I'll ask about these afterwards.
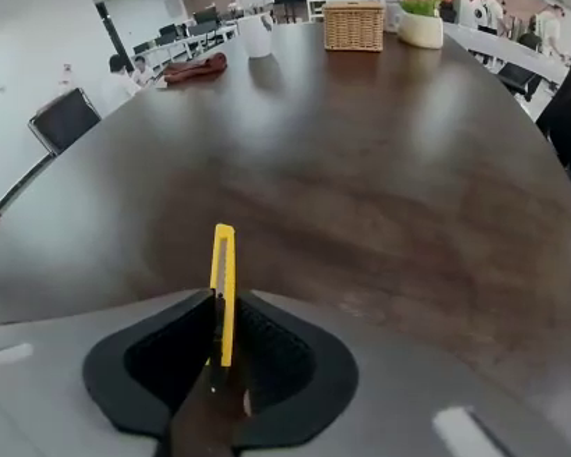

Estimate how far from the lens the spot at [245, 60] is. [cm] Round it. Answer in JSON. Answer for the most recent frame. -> {"estimate_cm": 35}
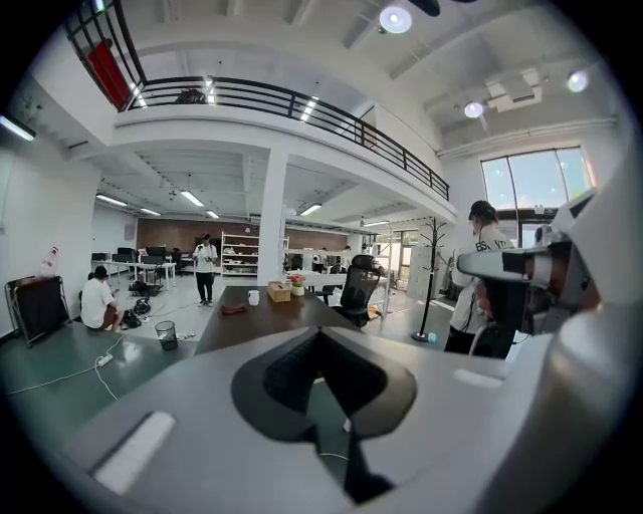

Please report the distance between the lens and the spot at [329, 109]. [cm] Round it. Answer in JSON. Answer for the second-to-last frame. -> {"estimate_cm": 20}
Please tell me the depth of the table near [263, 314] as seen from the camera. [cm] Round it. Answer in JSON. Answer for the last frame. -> {"estimate_cm": 83}
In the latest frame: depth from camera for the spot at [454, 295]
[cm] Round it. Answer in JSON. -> {"estimate_cm": 350}
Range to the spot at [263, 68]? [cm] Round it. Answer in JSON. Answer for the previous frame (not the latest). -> {"estimate_cm": 31}
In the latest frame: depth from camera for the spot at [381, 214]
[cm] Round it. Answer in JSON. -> {"estimate_cm": 417}
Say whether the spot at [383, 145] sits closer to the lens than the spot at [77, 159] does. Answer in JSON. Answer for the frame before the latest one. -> {"estimate": true}
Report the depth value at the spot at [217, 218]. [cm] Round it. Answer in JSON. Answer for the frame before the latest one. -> {"estimate_cm": 14}
